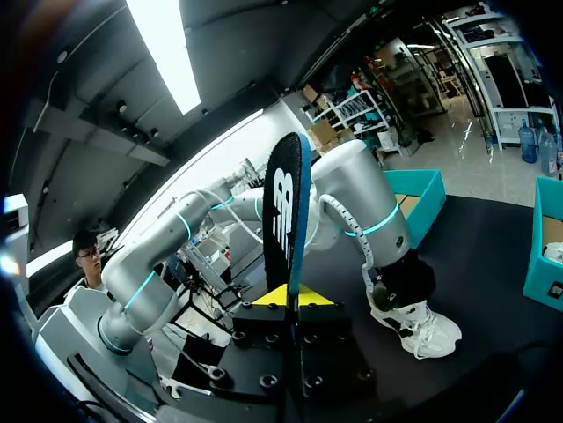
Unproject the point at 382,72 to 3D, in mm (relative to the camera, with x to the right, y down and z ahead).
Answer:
(1578, -2572, 2263)

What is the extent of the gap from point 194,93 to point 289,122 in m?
3.487

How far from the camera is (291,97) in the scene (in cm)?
449.9

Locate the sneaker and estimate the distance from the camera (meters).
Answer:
(415, 327), 0.262 meters

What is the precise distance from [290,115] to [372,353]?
539.2 cm

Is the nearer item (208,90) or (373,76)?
(373,76)

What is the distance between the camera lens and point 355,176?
22.6 cm

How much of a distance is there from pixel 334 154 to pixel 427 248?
0.491 m

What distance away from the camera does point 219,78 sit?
286.6cm

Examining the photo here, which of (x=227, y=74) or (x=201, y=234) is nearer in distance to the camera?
(x=227, y=74)

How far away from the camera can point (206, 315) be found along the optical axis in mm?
1534

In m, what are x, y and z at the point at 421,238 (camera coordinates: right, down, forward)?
(0.437, 0.073, 0.520)

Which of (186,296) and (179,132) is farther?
(179,132)

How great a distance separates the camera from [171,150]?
385.8 cm

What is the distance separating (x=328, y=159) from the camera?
0.236 m

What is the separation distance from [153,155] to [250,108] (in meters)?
2.782

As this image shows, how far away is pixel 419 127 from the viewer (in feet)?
9.304

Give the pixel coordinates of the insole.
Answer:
(286, 221)

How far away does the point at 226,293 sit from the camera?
180.4cm
